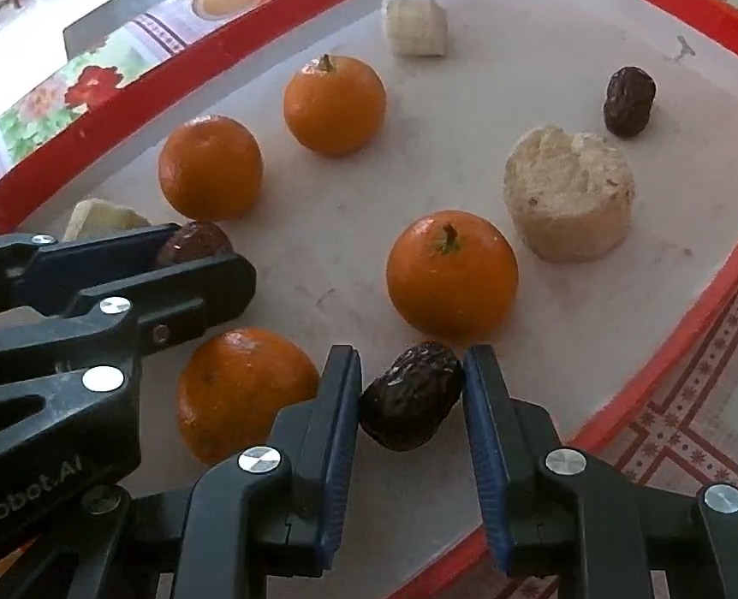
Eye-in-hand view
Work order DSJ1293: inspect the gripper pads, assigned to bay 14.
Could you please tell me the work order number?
The work order number is DSJ1293.
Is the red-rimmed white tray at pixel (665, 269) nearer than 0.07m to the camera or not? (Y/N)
N
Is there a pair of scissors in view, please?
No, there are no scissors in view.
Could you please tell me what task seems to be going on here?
Picking up food items from a tray
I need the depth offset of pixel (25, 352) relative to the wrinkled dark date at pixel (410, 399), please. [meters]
approx. -0.033m
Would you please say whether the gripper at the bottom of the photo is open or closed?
Partly open, with its jaws around a dark wrinkled item
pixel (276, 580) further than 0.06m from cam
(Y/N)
Y
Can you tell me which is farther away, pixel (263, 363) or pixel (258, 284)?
pixel (258, 284)
